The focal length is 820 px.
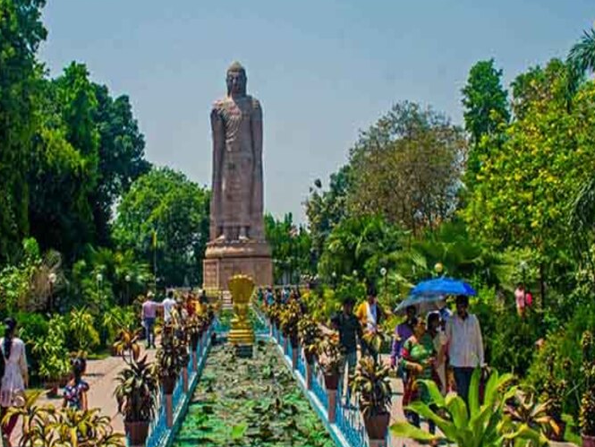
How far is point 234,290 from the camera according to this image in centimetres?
2185

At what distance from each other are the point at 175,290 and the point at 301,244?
17076mm

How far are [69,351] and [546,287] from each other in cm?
1177

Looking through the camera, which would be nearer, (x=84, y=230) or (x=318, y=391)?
(x=318, y=391)

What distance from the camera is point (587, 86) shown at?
15.5 m

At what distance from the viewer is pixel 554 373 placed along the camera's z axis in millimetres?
11031

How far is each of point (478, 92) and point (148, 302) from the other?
3124 cm

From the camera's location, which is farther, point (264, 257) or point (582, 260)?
point (264, 257)

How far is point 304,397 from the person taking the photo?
14.1m

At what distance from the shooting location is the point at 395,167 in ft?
122

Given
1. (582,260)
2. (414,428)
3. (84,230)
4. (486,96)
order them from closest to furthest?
(414,428) → (582,260) → (84,230) → (486,96)

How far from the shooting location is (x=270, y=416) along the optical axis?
12244 millimetres

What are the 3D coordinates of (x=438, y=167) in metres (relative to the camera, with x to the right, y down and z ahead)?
(6.30, -2.48, 37.23)

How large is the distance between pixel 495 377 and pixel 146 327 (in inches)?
708

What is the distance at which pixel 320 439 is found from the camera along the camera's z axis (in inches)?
418

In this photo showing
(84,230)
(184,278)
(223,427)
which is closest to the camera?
(223,427)

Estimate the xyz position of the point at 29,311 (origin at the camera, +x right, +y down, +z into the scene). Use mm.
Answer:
(-6781, 2227, 20454)

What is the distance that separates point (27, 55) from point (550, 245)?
50.9ft

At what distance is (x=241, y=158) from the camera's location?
36397 millimetres

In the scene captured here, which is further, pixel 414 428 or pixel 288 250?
pixel 288 250

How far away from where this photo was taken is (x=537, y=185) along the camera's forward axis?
59.3ft

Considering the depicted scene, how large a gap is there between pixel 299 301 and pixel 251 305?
29.2 feet

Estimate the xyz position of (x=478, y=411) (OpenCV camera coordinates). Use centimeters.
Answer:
(110, 114, 509)
